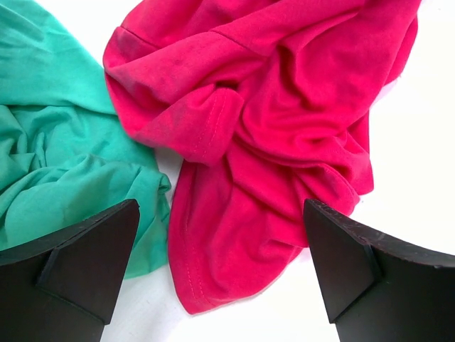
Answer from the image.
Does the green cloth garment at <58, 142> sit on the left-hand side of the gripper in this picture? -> yes
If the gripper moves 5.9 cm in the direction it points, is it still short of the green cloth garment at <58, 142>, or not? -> yes
